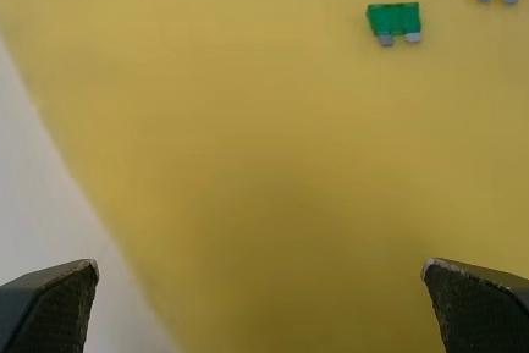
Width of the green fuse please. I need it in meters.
around 0.019 metres

